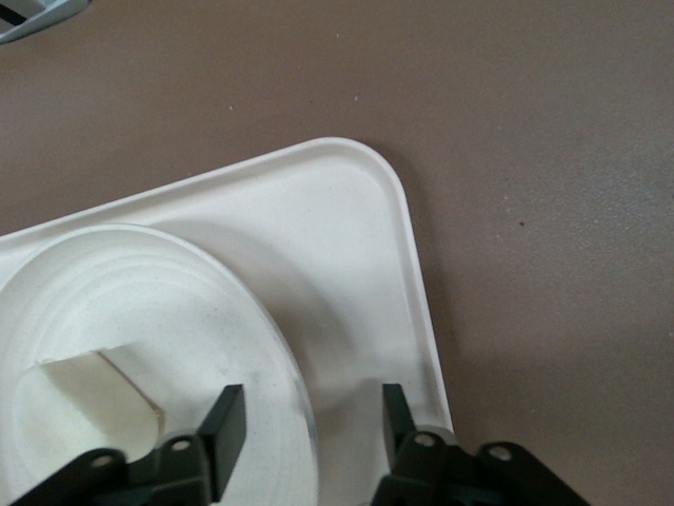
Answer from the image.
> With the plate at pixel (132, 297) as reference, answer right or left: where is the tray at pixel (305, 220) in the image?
Right
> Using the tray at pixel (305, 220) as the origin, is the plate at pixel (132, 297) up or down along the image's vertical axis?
Down
